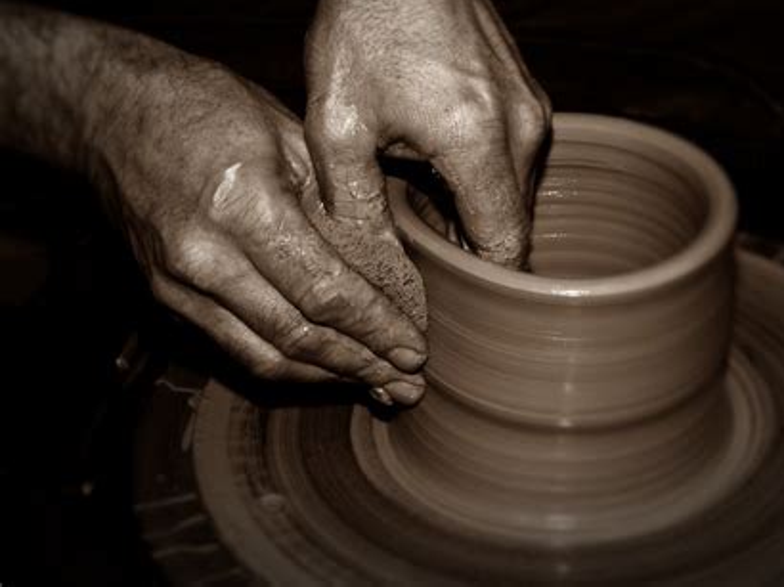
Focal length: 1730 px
estimated depth of the clay vessel at (576, 352):
71 cm
the point at (769, 459) z distance from camera:
79 cm
the point at (605, 429) depth value:
74 cm
the clay vessel at (576, 352)–the point at (605, 429) distance:
4 cm
distance between the point at (769, 459) and the point at (377, 130):
24 cm
